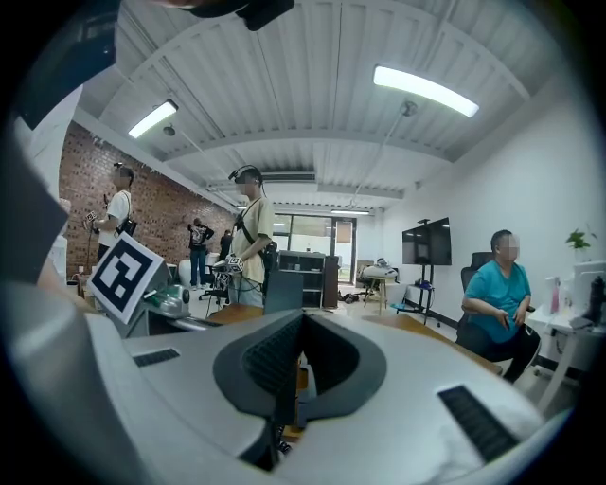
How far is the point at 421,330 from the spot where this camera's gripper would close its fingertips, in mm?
796

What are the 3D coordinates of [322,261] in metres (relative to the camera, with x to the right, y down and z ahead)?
(0.339, 0.366, 2.316)

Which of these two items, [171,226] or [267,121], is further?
[171,226]

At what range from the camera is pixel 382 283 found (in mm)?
3132

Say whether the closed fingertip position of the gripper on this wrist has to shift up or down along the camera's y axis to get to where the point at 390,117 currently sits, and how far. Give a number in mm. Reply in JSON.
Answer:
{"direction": "up", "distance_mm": 1782}

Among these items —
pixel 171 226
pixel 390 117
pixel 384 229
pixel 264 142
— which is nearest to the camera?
pixel 390 117

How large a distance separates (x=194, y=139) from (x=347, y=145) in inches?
111.66

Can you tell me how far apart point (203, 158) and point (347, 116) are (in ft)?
9.544

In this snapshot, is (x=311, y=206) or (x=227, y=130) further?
(x=311, y=206)

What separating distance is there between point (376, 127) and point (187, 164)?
154.47 inches

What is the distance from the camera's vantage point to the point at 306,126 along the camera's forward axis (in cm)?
187.4

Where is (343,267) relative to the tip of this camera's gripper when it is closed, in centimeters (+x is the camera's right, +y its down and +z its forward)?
(125.8, 79.2, 407.1)

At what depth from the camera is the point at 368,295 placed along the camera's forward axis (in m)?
3.327

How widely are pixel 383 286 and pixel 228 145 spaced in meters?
4.399

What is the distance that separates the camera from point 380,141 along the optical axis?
5.982ft

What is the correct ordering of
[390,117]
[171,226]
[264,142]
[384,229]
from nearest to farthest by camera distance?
[390,117], [264,142], [171,226], [384,229]

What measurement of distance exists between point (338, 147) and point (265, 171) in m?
1.762

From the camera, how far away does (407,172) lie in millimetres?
2572

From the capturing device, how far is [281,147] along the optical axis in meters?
2.348

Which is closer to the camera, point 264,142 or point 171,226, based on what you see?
point 264,142

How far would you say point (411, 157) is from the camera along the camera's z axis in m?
2.091

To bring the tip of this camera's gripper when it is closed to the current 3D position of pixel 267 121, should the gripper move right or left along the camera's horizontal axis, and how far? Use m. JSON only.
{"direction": "left", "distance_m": 0.515}

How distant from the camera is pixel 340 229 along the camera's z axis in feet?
14.012

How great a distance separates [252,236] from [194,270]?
9.739 ft

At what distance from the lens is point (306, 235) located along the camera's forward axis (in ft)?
14.156

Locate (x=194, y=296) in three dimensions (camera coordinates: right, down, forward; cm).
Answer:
(-217.2, 116.4, 239.3)

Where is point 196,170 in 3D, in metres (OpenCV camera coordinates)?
(-2.611, -1.729, 2.877)
